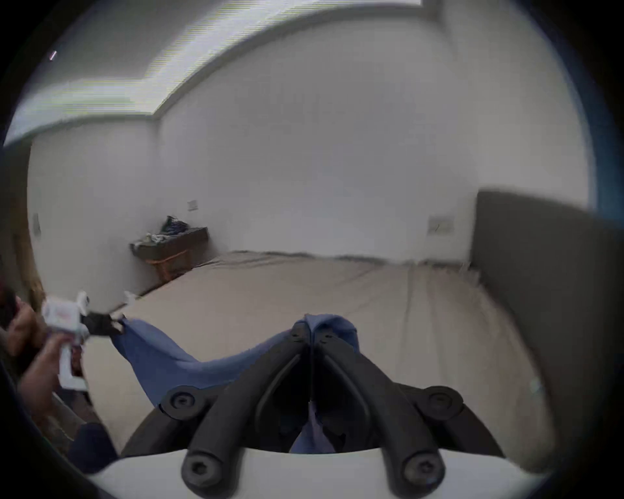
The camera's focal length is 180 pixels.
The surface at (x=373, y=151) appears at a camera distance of three feet.
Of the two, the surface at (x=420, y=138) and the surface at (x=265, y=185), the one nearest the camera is the surface at (x=420, y=138).
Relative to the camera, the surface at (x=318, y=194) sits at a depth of four feet.
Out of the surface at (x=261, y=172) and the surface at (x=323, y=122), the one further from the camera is the surface at (x=261, y=172).
